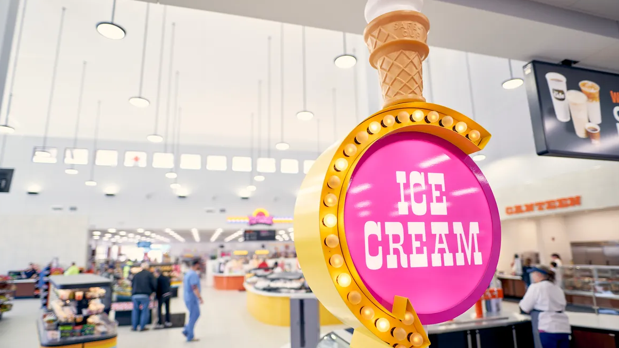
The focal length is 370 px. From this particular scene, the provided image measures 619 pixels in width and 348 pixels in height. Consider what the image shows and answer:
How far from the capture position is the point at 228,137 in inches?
698

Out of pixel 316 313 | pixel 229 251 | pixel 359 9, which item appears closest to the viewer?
pixel 359 9

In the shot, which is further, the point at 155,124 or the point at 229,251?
the point at 229,251

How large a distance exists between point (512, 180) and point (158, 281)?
36.5 feet

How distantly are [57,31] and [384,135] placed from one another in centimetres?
1041

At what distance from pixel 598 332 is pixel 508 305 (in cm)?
714

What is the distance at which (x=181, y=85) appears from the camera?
1169cm

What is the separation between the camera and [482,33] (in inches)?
141

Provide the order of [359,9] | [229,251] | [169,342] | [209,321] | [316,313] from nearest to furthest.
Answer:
[359,9] → [316,313] → [169,342] → [209,321] → [229,251]

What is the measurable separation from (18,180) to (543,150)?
19131 mm

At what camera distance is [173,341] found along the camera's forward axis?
798 centimetres

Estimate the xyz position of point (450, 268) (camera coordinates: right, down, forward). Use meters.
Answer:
(0.36, 0.24, 0.95)

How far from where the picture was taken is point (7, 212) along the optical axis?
15547 mm

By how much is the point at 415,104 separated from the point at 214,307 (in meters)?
13.2

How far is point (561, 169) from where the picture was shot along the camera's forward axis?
10.1 meters

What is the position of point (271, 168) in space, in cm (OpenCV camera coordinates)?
(-197, -27, 1903)

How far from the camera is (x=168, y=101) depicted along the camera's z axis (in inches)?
511

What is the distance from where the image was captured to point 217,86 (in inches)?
467

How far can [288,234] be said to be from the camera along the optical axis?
2872 centimetres

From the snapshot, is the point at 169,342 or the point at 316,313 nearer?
the point at 316,313

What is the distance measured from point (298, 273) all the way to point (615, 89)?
965 cm

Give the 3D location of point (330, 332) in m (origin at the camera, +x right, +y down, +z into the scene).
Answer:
(0.20, 1.54, 3.57)
